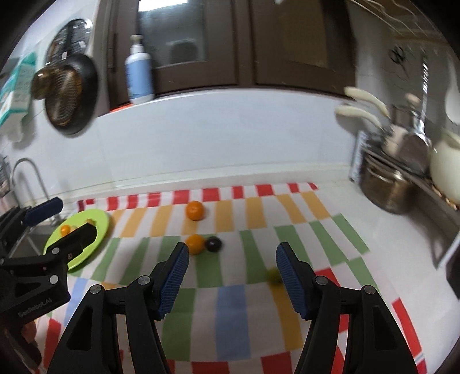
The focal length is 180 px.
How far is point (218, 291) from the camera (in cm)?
22.3
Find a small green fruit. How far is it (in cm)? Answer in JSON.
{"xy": [273, 275], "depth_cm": 23.8}
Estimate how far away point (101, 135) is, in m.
0.341
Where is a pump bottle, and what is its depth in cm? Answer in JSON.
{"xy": [139, 78], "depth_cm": 29.7}
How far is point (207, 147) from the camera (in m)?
0.405
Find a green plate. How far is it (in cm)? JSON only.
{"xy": [102, 227], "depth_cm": 31.6}
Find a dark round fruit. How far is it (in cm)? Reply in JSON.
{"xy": [213, 244], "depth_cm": 27.9}
